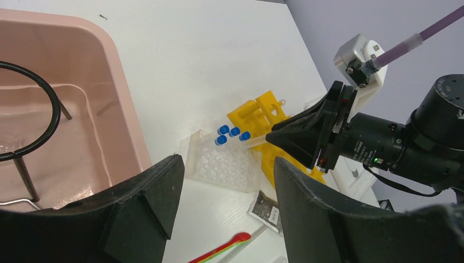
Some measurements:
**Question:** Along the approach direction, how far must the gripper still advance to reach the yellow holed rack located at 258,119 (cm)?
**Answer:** 25.7 cm

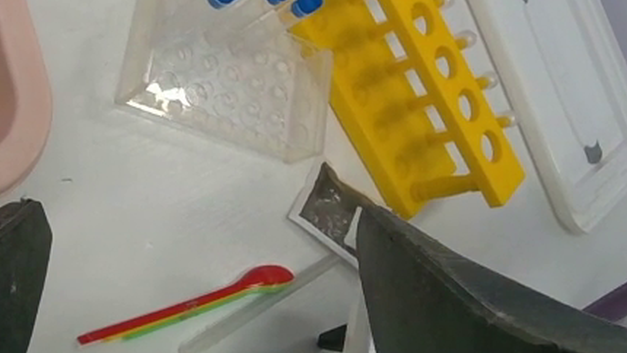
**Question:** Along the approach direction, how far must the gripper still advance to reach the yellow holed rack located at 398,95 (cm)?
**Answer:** 25.8 cm

